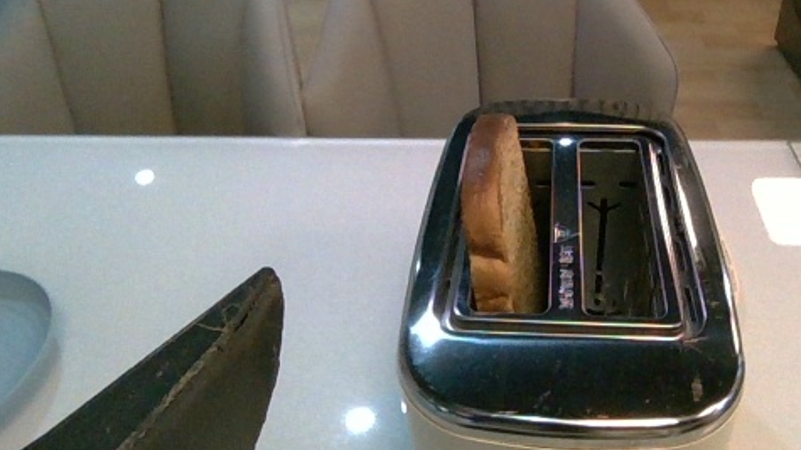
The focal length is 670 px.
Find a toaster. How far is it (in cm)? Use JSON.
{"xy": [567, 423], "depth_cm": 25.6}
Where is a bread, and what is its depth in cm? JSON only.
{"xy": [496, 204], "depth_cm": 31.3}
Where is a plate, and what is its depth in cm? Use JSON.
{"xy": [5, 305], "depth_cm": 55.6}
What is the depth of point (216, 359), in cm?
7.9
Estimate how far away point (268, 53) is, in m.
0.819
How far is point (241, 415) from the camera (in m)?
0.086
